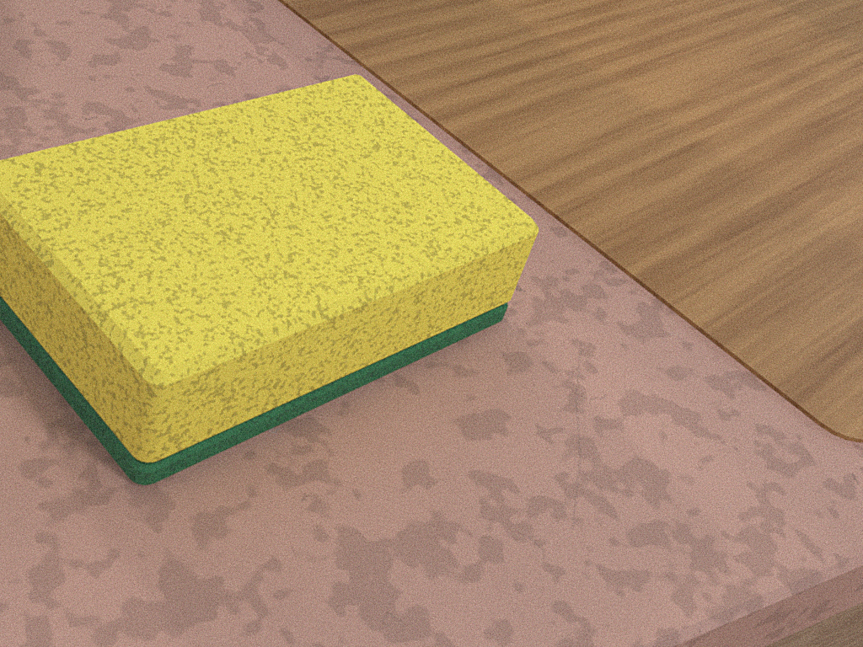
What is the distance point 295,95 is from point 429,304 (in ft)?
0.223

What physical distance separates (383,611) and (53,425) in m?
0.076

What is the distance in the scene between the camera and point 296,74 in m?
0.361

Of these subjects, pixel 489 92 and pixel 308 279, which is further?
pixel 489 92

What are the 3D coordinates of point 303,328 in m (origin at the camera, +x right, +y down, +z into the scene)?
(-0.025, 0.001, 0.235)

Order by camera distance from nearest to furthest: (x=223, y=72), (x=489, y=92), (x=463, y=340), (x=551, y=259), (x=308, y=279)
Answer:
(x=308, y=279)
(x=463, y=340)
(x=551, y=259)
(x=223, y=72)
(x=489, y=92)

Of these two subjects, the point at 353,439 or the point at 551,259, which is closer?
the point at 353,439

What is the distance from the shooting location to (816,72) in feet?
1.504

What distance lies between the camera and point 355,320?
0.247 meters

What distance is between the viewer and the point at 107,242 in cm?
23.6

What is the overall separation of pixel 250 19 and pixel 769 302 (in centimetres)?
18.4

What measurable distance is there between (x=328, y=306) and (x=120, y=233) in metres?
0.044

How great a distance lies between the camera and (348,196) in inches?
10.56

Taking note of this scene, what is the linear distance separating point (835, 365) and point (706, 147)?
10.1 cm

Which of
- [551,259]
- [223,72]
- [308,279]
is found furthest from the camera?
[223,72]

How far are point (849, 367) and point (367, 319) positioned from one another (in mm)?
147

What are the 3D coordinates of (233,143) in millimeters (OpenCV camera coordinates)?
(-46, -41, 272)

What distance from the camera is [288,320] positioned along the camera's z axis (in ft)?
0.764

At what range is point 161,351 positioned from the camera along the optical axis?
218 mm

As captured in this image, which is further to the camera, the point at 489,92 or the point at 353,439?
the point at 489,92

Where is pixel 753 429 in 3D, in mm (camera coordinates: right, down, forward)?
(80, 26, 295)

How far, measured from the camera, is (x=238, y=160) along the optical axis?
0.877 ft

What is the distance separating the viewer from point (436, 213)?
272 millimetres
